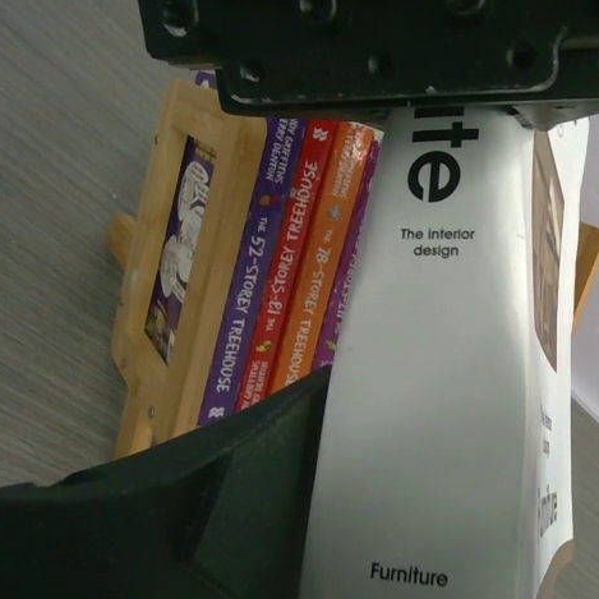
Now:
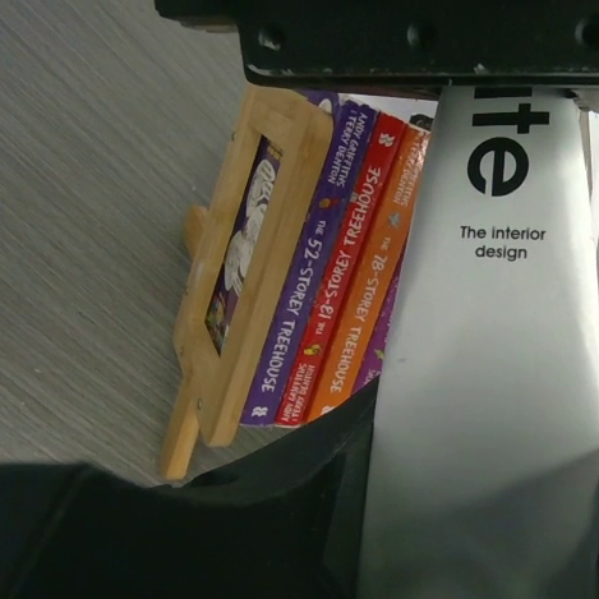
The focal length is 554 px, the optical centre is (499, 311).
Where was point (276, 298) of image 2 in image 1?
[224, 298]
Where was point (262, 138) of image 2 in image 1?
[189, 139]
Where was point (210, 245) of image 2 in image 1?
[142, 253]
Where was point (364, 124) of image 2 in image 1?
[297, 120]
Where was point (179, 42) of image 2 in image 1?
[78, 43]
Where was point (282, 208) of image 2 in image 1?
[222, 210]
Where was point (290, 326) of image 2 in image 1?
[240, 324]
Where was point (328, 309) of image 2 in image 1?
[277, 305]
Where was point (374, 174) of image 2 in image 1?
[311, 168]
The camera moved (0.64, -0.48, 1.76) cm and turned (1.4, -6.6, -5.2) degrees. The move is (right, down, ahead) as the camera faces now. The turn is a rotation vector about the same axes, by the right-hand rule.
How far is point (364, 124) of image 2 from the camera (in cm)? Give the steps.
In image 1: (297, 120)
Lens distortion: small
With the camera's turn undone = (297, 120) rotated by (-1.4, 6.6, 5.2) degrees = (384, 127)
Parallax in x = 384 − 364 = 20 px
Pixels from centre = 384 − 499 = -115 px
Depth = (focal length × move right − pixels from centre × move ahead) / parallax = (554 × 0.64 − (-115) × 1.76) / 20 = (354.56 − (-202.4)) / 20 = 556.96 / 20 = 27.8 cm
